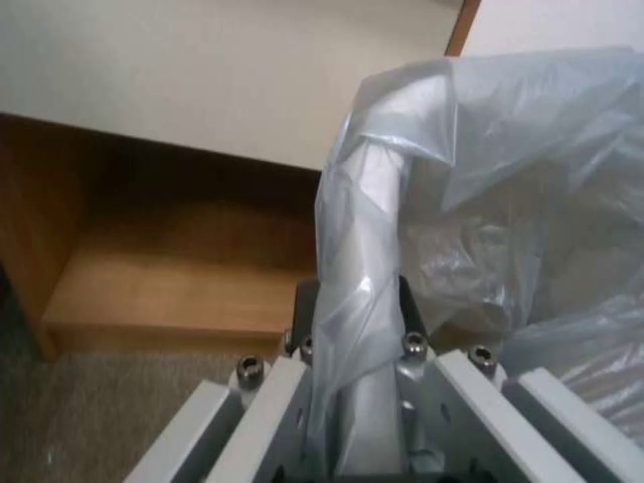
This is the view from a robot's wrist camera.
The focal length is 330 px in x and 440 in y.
From this vantage point, how far off is the spot at (594, 143)? 13.9 centimetres.
Tell me how far it is between the spot at (499, 433) and the spot at (124, 285). Approximately 46.6 centimetres.
Tell me how far it is between the spot at (294, 394) and the spot at (51, 218). About 43.8 centimetres apart.
distance from camera to the spot at (60, 429)? Approximately 37.9 centimetres.
Report the point-to-point distance between the spot at (294, 398) and the spot at (60, 429). The distance is about 44.1 centimetres.
Check whether the spot at (51, 218) lies at a greater depth than the spot at (294, 398). Yes
Looking at this photo, would you say the spot at (294, 394) is nearer to the camera than the spot at (124, 285)? Yes
